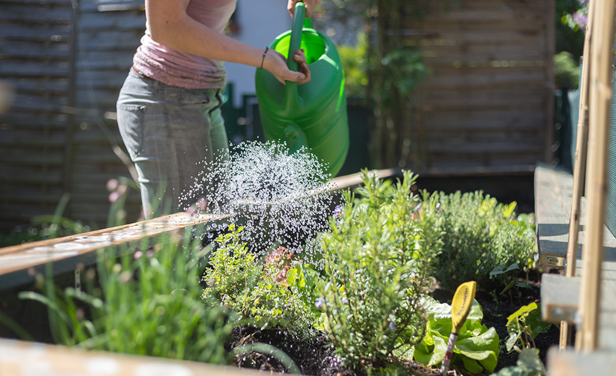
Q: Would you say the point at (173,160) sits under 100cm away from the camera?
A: Nope
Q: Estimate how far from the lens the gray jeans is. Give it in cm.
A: Somewhere near 217cm.
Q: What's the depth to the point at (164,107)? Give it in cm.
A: 217cm from the camera.
